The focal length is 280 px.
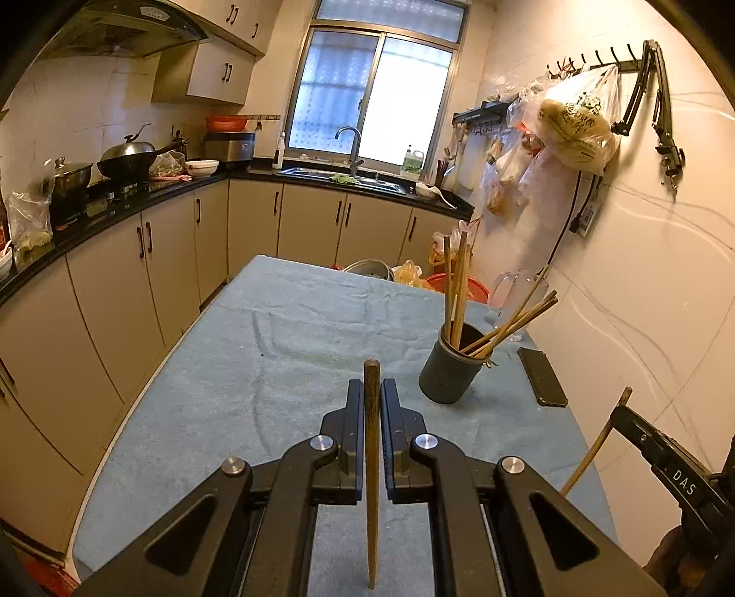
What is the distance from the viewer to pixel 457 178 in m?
1.659

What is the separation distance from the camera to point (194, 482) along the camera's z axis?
0.214 m

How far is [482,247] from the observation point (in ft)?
4.169

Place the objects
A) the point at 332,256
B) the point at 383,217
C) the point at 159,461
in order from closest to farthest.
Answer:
the point at 159,461, the point at 383,217, the point at 332,256

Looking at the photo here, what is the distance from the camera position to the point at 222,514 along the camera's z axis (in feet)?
0.155

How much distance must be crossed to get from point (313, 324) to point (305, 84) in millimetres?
2131

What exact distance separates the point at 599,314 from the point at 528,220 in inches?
20.13

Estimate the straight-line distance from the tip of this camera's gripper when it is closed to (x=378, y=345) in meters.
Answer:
0.349

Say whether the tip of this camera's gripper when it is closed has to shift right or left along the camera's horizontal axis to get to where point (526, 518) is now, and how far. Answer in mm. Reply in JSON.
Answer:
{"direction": "right", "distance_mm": 36}

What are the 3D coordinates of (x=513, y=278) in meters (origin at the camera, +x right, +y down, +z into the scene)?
(0.323, -0.081, 0.562)

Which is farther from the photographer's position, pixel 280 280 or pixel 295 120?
pixel 295 120

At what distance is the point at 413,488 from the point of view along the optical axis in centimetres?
6.3

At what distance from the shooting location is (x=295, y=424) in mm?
316

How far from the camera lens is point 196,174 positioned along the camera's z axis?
1.119 meters

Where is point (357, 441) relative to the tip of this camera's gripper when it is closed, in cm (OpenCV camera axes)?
(-0.3, 0.3, -5.0)

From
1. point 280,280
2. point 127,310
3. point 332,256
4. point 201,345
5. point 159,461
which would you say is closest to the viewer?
point 159,461

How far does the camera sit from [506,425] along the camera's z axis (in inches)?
14.93

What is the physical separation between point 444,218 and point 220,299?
4.360 feet

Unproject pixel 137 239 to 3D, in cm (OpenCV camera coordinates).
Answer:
(-87.3, -28.8, 77.6)

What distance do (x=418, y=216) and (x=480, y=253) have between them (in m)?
0.420

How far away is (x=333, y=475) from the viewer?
69 millimetres

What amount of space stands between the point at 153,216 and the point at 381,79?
5.899 feet

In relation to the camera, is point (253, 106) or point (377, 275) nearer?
point (377, 275)

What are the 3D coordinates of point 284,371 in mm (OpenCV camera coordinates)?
(-117, 78, 381)

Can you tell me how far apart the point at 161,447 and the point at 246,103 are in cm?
227.4

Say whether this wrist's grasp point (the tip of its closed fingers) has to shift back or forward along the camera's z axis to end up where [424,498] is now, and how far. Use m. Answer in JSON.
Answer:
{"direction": "back", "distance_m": 0.066}

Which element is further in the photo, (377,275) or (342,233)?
(342,233)
